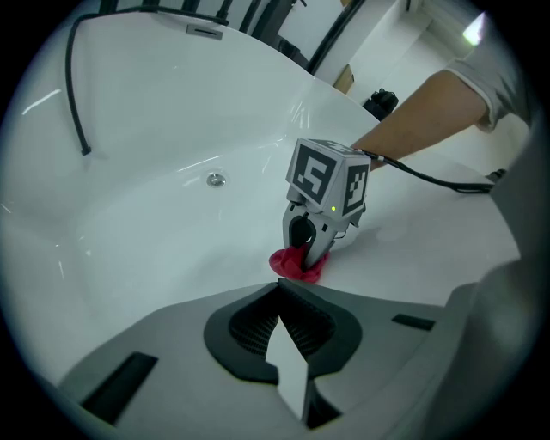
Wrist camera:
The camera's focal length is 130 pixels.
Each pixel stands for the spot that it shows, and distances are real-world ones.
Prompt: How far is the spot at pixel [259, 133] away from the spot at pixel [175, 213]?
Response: 523 millimetres

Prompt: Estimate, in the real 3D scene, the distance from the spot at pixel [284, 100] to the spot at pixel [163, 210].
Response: 722 millimetres

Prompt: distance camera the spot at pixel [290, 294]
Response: 85 millimetres

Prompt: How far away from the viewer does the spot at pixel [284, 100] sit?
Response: 529 millimetres

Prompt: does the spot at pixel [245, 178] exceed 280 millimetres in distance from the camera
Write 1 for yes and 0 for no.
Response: 1

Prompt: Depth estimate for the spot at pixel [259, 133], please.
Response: 578 millimetres

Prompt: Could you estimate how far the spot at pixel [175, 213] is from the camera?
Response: 318 millimetres

